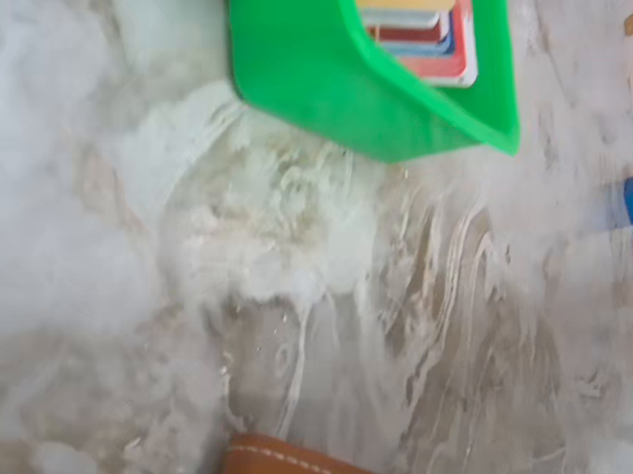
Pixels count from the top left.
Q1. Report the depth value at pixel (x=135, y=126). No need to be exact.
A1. That's 12 centimeters.

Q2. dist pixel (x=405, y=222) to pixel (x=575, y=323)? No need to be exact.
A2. They're about 20 centimeters apart.

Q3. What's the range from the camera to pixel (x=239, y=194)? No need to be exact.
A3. I'd say 14 centimeters.

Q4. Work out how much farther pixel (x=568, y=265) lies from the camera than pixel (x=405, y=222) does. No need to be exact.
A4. by 16 centimeters

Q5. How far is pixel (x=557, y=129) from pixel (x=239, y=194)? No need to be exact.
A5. It comes to 30 centimeters.

